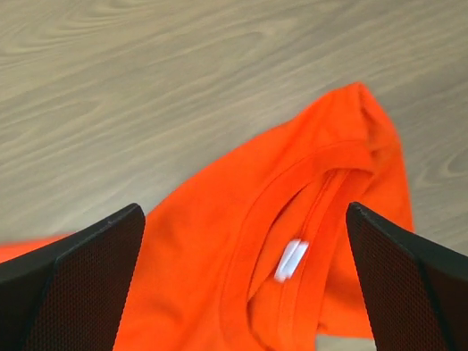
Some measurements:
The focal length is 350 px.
Operator question: is the orange cloth at 207,313 to the gripper's left in this view? Reply YES or NO.
=> YES.
